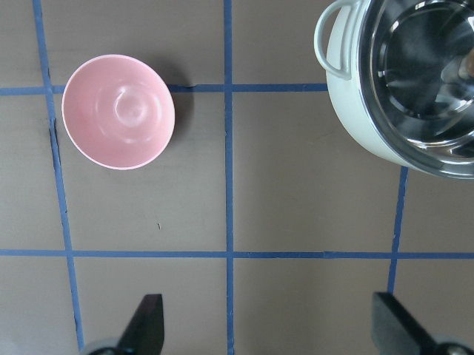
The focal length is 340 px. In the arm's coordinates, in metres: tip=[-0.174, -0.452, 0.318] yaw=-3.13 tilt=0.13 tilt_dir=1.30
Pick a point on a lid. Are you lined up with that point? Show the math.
Lid: pixel (417, 44)
Going straight down, the gripper lands at: (256, 167)
Error right in the picture: about 0.184 m
Error up in the picture: about 0.152 m
Picture right, in the arm's axes = (cos(yaw), sin(yaw)) = (cos(-3.13), sin(-3.13)) = (-1.000, -0.012)
Picture up, in the arm's axes = (-sin(yaw), cos(yaw)) = (0.012, -1.000)
Move = error right * picture right + error up * picture up = 0.184 * (-1.000, -0.012) + 0.152 * (0.012, -1.000) = (-0.182, -0.154) m
New position = tip + move = (-0.174, -0.452) + (-0.182, -0.154) = (-0.356, -0.606) m
Length of the move = sqrt((-0.182)^2 + (-0.154)^2) = 0.238 m
Lined up (within 0.02 m)? 0.238 >= 0.02, so no
